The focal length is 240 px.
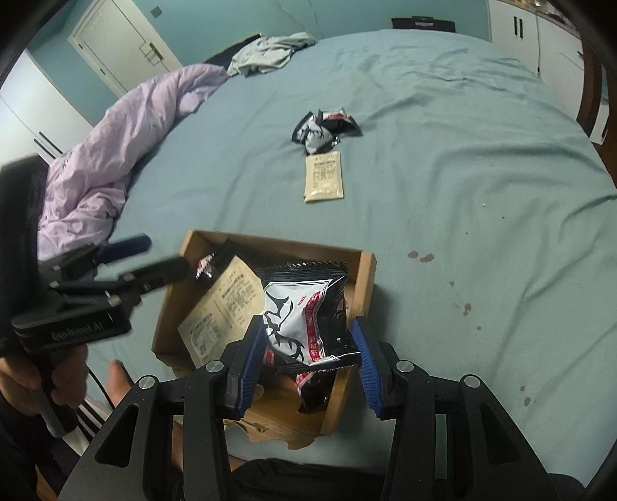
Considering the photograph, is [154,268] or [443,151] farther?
[443,151]

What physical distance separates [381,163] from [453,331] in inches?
8.19

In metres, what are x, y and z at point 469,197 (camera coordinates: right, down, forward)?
(0.178, -0.071, 0.212)

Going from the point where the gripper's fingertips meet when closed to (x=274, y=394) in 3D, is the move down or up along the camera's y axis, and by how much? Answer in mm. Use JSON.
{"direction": "down", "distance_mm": 79}

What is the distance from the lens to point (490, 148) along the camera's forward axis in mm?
219

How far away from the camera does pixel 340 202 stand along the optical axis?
0.263 m

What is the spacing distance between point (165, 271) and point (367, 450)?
21.7cm

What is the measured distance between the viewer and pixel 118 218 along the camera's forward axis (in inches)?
18.55

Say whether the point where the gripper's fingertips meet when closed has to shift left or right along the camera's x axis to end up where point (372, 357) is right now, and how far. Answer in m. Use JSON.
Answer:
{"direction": "right", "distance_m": 0.023}

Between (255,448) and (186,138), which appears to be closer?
(255,448)

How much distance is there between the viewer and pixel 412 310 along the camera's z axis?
0.196 meters

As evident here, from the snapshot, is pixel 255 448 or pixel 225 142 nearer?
pixel 255 448

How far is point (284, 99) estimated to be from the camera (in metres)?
0.414

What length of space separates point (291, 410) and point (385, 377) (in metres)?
0.123

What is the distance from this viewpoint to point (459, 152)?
0.235m

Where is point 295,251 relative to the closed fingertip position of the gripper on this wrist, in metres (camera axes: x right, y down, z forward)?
(-0.012, -0.045, 0.065)

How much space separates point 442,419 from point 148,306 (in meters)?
0.401

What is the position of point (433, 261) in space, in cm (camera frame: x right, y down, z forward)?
(11.9, 0.1, 20.5)

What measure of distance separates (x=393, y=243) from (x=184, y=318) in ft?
0.734

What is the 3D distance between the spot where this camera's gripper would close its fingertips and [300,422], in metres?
0.078

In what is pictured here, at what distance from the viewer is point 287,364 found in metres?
0.107

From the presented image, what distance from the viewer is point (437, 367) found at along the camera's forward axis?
168mm

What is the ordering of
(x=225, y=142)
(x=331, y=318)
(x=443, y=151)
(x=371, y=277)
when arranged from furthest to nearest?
(x=225, y=142) → (x=443, y=151) → (x=371, y=277) → (x=331, y=318)

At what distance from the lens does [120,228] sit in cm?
44.4

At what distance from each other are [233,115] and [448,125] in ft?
1.486

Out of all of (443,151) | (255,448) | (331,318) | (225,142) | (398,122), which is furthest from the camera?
(225,142)

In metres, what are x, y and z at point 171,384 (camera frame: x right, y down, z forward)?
(-0.048, 0.044, 0.065)
